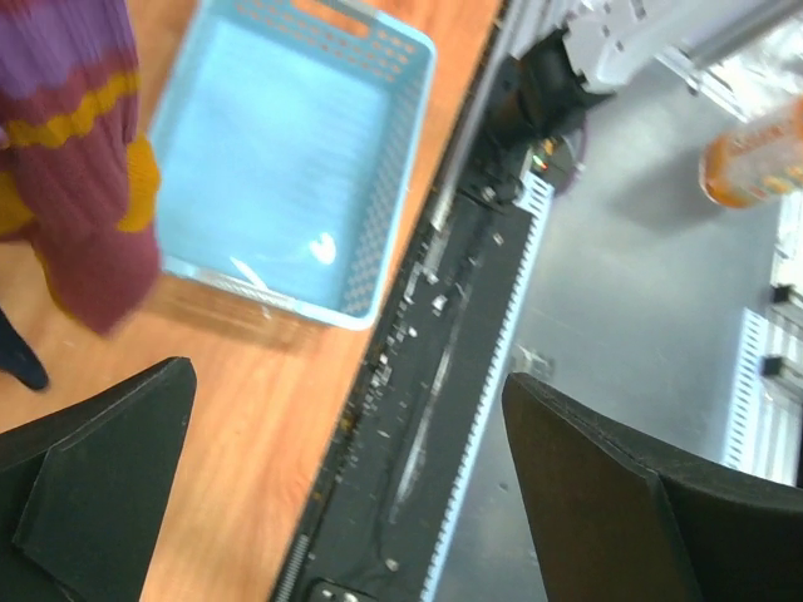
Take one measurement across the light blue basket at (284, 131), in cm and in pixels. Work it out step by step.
Physical size ≈ 23.7 cm
Edge pixels: (154, 121), (408, 178)
Apparent size = √((408 - 154)² + (178 - 121)²) = 260 px
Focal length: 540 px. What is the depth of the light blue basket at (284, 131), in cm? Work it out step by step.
Depth = focal length × physical size / apparent size = 540 × 23.7 / 260 = 49.2 cm
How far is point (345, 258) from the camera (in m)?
0.532
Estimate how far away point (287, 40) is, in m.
0.547
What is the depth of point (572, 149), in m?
0.664
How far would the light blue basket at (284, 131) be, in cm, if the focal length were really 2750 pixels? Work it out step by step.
Depth = focal length × physical size / apparent size = 2750 × 23.7 / 260 = 250.7 cm
